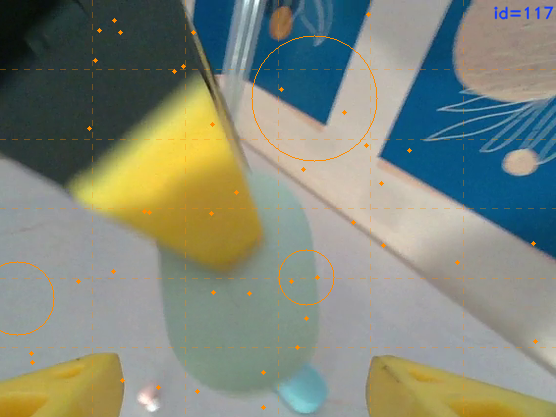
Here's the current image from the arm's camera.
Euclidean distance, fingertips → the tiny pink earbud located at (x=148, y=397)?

It's 299 mm.

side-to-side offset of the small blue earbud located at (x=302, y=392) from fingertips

It's 59 mm right.

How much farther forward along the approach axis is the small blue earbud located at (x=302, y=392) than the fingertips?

200 mm ahead.

